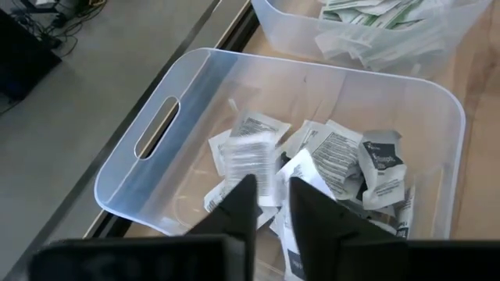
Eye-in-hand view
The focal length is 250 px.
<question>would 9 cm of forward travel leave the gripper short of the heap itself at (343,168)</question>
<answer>Nope</answer>
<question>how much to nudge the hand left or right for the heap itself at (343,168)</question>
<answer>Right by 5.1 cm</answer>
